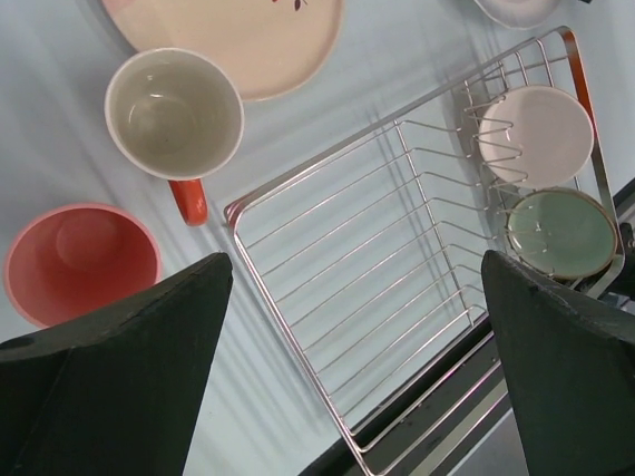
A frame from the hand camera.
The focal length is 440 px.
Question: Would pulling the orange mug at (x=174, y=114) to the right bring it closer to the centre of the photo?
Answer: yes

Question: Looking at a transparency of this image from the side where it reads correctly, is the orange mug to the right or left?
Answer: left

